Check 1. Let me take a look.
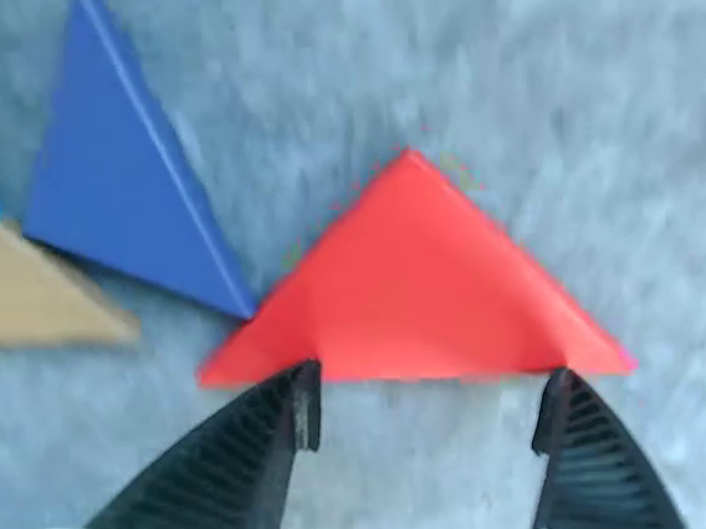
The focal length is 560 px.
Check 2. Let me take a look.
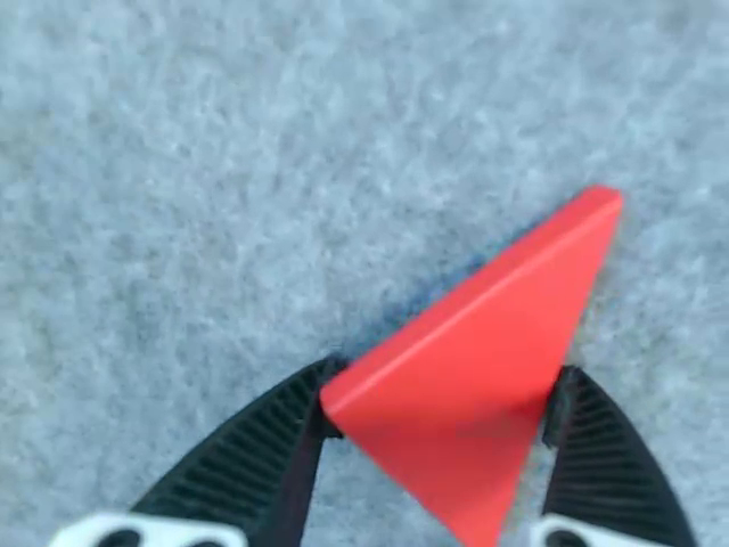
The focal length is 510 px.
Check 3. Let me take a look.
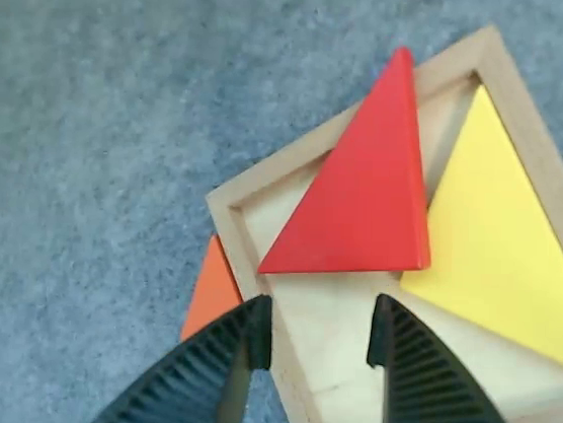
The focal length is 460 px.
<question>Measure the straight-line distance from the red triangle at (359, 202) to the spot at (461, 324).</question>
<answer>5.3 cm</answer>
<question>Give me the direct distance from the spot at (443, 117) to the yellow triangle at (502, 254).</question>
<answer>4.8 cm</answer>
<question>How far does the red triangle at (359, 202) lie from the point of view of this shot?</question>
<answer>15.0 cm</answer>
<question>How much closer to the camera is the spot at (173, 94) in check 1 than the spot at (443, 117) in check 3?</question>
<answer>4.1 cm</answer>
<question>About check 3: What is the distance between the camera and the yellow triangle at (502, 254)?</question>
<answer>13.9 cm</answer>
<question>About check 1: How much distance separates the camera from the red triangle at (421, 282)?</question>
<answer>11.4 cm</answer>
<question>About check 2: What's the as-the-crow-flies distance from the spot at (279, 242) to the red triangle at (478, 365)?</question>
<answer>4.9 cm</answer>
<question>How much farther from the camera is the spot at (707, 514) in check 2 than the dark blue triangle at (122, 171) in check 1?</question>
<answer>2.3 cm</answer>
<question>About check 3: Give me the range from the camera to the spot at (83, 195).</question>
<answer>24.2 cm</answer>
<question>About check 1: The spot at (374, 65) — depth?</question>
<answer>10.7 cm</answer>
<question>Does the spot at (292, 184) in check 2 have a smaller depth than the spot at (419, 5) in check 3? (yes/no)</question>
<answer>yes</answer>
